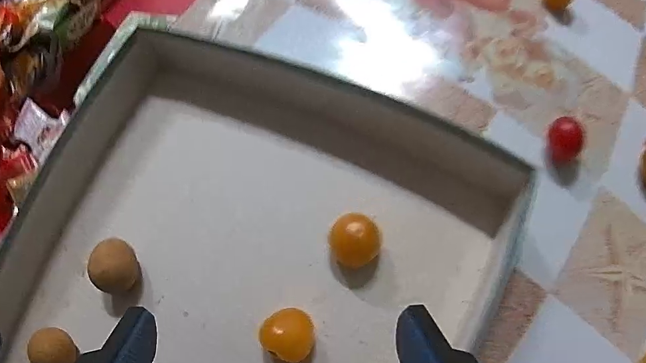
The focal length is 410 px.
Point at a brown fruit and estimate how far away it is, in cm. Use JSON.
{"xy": [113, 269], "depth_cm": 17.0}
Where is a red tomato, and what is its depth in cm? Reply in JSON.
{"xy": [567, 134], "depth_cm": 14.8}
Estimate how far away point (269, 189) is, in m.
0.188
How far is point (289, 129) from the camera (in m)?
0.195
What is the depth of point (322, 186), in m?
0.183
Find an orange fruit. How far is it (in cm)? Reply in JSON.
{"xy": [286, 334], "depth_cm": 15.0}
